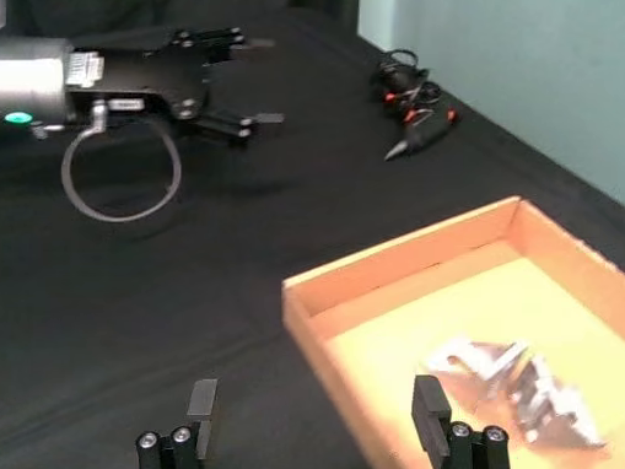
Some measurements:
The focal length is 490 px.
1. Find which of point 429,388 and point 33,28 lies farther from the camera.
Point 33,28
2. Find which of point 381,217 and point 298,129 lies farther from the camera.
Point 298,129
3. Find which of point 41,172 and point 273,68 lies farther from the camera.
Point 273,68
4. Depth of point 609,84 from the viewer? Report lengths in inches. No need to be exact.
About 27 in
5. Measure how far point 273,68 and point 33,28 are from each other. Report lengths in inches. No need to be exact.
About 16 in
